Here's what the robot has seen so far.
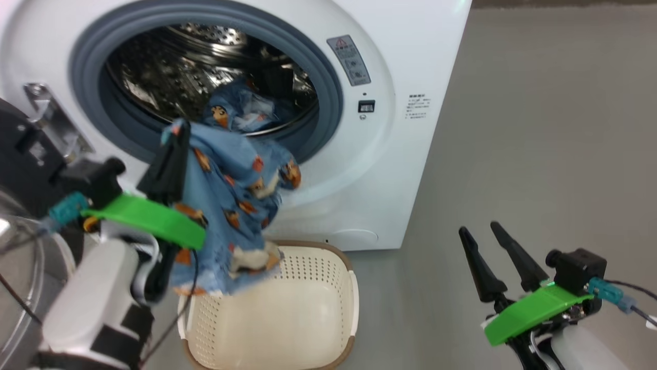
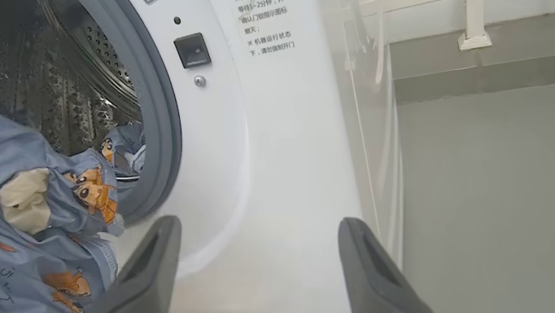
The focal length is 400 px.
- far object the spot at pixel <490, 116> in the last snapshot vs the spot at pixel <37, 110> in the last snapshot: the spot at pixel <490, 116> in the last snapshot
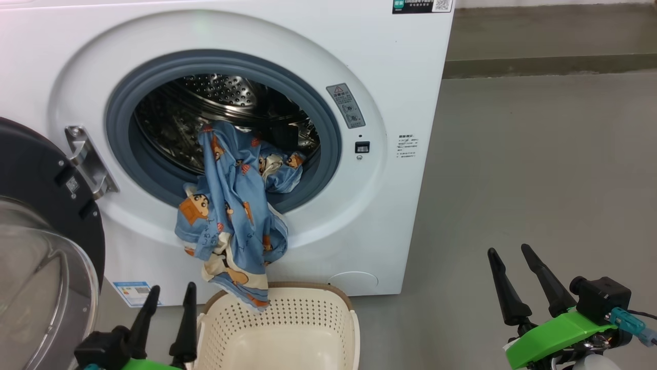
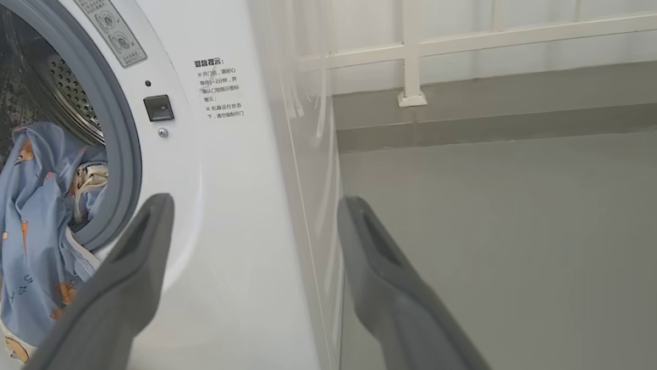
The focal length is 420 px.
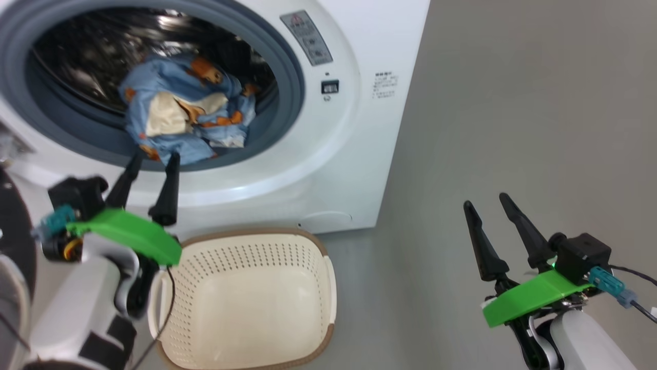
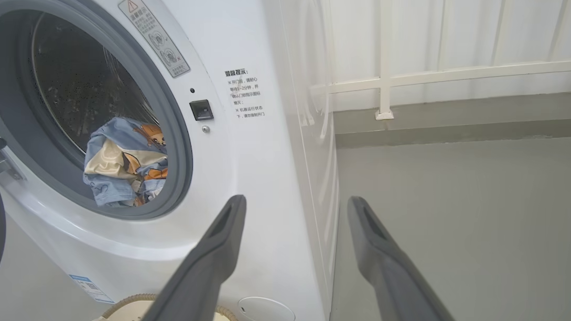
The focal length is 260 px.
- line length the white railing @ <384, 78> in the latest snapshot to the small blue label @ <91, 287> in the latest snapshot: 1207 mm
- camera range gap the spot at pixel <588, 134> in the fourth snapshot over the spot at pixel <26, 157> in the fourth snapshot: 663 mm
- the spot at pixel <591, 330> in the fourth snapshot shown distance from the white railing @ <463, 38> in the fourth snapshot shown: 784 mm
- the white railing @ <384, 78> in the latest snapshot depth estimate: 1095 mm
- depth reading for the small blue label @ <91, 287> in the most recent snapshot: 581 mm
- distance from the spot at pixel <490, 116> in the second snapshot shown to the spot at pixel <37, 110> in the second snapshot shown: 890 mm
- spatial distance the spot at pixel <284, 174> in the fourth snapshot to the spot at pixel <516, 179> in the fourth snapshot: 785 mm
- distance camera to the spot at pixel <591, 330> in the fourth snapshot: 665 mm
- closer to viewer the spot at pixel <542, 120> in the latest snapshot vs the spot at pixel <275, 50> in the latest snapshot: the spot at pixel <275, 50> in the latest snapshot
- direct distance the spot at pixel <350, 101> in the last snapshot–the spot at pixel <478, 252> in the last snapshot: 854 mm
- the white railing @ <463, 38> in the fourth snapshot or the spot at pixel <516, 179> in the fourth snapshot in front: the spot at pixel <516, 179> in the fourth snapshot
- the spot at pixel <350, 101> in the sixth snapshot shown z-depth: 1244 mm
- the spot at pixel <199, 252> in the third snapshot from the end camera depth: 380 mm
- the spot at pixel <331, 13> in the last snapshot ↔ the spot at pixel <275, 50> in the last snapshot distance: 932 mm
